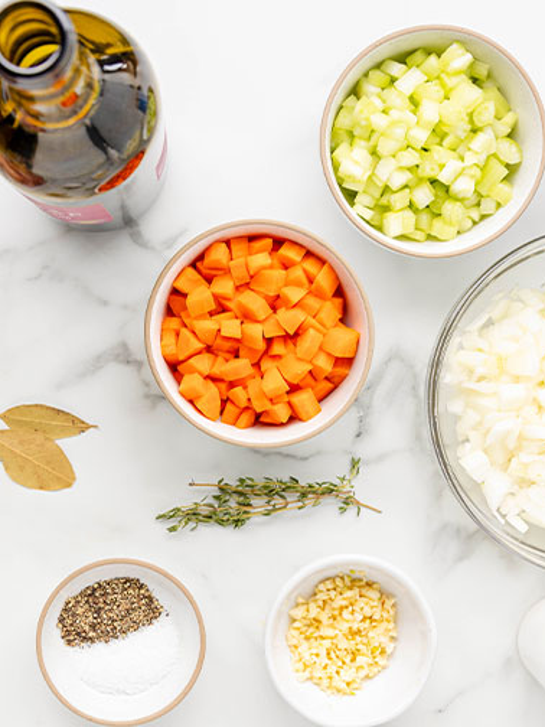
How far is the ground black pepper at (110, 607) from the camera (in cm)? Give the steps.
Opposite edges: (58, 634), (153, 592)
True span ≈ 5.6 cm
Span in pixels = √((153 − 58)² + (634 − 592)²) = 104 px
Focal length ≈ 1090 px
Depth = focal length × true span / span in pixels = 1090 × 5.6 / 104 = 58.7 cm
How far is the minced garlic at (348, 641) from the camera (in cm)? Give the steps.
Opposite edges: (341, 573), (341, 696)
True span ≈ 6.7 cm
Span in pixels = 696 − 573 = 123 px
Depth = focal length × true span / span in pixels = 1090 × 6.7 / 123 = 59.4 cm
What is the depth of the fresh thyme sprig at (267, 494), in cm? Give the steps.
Opposite edges: (155, 517), (356, 493)
True span ≈ 11.2 cm
Span in pixels = √((356 − 155)² + (517 − 493)²) = 202 px
Depth = focal length × true span / span in pixels = 1090 × 11.2 / 202 = 60.4 cm
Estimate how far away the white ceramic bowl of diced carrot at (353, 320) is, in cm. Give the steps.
Opposite edges: (143, 335), (373, 335)
True span ≈ 11.9 cm
Span in pixels = 373 − 143 = 230 px
Depth = focal length × true span / span in pixels = 1090 × 11.9 / 230 = 56.4 cm
